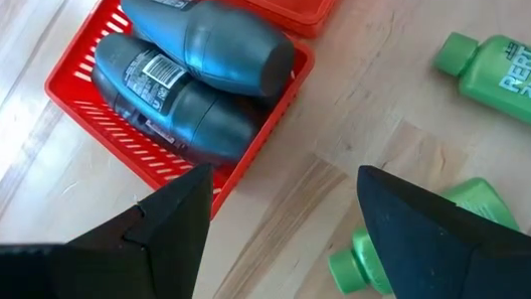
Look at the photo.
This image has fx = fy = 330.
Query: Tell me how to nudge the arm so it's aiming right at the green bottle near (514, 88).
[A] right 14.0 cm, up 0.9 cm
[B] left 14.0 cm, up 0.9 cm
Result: A
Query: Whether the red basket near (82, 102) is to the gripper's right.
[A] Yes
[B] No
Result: B
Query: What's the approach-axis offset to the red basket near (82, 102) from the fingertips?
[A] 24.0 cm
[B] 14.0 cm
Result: B
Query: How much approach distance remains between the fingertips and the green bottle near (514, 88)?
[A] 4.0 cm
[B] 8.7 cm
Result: B
